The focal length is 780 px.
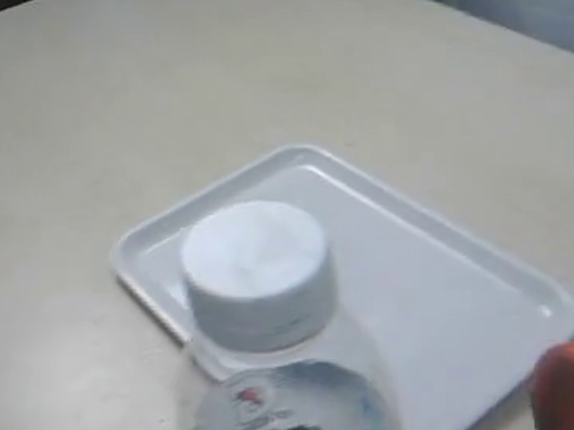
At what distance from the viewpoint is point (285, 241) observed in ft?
0.666

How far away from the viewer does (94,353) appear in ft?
1.617

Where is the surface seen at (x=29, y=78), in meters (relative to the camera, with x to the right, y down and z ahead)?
(-0.272, -0.144, 0.808)

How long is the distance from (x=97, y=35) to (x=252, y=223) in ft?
2.393

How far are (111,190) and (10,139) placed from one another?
0.146m

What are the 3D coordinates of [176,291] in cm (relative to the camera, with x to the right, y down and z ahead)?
(-7.6, 5.2, 52.8)

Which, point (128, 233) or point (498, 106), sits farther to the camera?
point (498, 106)

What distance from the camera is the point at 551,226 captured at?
55.6 centimetres

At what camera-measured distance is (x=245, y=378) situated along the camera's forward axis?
0.213 m

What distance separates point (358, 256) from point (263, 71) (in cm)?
29.1

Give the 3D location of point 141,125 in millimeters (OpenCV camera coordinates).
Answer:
(-134, -82, 710)

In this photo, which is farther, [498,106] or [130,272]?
[498,106]

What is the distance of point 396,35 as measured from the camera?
2.642 ft

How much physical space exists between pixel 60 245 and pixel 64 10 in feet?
1.534

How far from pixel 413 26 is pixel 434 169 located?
25.8cm

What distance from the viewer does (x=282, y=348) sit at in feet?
0.662

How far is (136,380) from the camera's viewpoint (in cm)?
47.2

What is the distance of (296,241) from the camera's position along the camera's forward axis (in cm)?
20.3

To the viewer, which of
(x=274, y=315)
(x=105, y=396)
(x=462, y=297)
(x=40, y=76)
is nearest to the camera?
(x=105, y=396)

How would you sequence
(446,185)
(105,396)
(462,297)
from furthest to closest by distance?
(446,185) > (462,297) > (105,396)

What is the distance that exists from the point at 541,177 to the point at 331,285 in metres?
0.435

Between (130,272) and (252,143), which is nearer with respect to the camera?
(130,272)

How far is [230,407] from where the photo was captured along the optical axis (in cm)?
22.0
